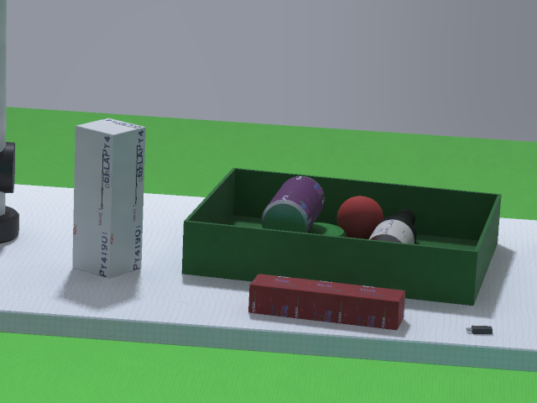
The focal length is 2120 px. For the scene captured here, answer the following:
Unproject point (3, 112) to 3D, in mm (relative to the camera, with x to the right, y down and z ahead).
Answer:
(-368, -123, 2953)

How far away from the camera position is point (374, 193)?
311.9 centimetres

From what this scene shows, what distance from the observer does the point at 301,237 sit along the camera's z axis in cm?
284.7

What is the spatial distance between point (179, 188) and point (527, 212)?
3.645 feet

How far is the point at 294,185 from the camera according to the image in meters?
2.96

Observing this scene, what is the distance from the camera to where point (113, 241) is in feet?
9.36

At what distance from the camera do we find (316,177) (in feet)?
10.27

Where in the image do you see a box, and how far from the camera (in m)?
[108,197], 2.834 m

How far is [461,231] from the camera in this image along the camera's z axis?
10.191 feet

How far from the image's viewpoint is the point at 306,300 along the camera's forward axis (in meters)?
2.73

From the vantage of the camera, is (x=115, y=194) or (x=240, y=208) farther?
(x=240, y=208)

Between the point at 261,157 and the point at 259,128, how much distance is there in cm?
41.8

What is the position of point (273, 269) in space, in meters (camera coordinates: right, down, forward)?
(0.007, 0.092, 2.867)

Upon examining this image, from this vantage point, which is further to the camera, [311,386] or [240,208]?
[311,386]

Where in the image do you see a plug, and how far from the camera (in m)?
(480, 330), 2.710 m

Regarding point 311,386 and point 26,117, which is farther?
point 26,117

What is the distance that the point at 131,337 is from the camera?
2708 millimetres

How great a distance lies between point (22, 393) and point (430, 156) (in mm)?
2676

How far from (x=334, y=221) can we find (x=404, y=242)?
9.84 inches
